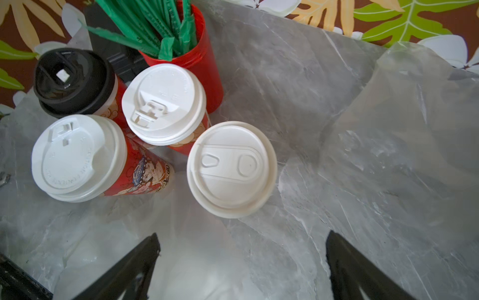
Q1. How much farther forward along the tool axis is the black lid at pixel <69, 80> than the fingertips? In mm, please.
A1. 139

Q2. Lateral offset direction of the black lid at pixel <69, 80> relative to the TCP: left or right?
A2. left

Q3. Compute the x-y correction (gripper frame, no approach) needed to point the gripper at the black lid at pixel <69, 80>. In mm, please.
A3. 194 left / 68 up

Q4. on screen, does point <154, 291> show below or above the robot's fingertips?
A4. below

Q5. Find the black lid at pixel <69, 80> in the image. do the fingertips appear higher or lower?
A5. lower

